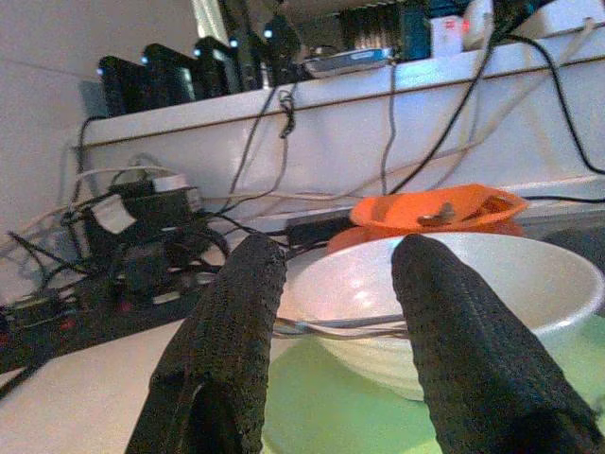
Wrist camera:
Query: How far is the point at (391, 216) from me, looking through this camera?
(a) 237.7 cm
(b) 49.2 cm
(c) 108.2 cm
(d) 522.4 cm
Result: (b)
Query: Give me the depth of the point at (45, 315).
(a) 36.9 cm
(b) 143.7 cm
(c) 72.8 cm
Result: (a)
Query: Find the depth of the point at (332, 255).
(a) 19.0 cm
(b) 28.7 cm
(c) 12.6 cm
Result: (b)
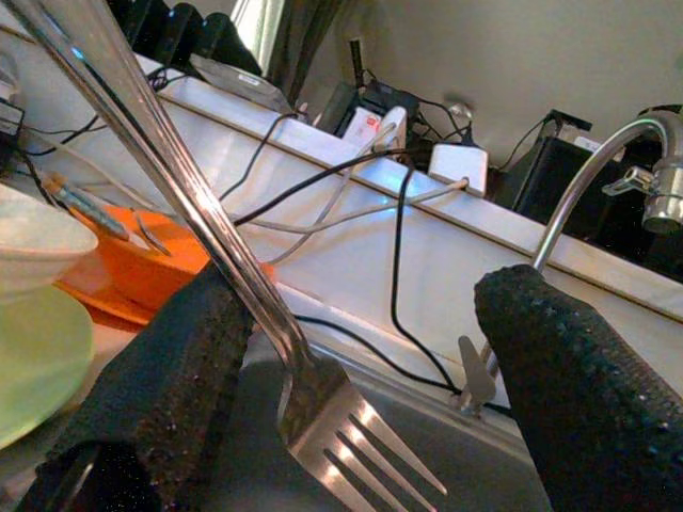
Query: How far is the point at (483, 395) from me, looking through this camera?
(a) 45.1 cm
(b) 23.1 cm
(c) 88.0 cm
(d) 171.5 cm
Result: (a)
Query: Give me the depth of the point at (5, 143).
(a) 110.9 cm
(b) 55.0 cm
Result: (b)
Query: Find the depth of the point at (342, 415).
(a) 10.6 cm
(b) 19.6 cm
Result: (a)
